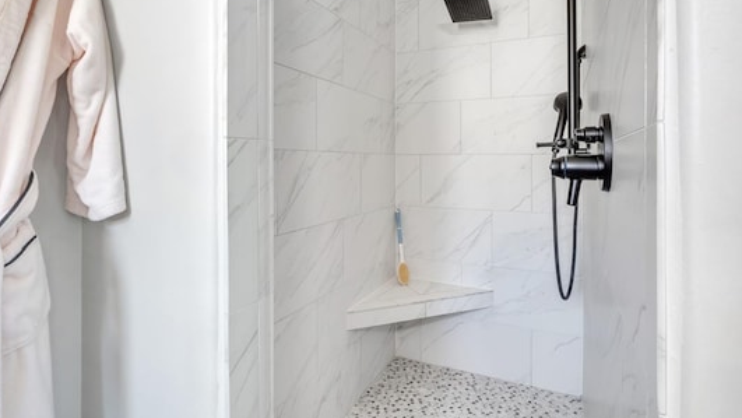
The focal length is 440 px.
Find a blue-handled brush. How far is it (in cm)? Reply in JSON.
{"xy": [401, 263], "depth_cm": 170.0}
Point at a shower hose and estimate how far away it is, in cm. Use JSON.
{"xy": [556, 246], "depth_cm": 149.8}
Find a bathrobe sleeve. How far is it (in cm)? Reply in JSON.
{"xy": [91, 105], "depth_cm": 83.8}
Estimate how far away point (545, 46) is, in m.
1.556
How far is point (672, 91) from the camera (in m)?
0.436
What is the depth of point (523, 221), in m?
1.597
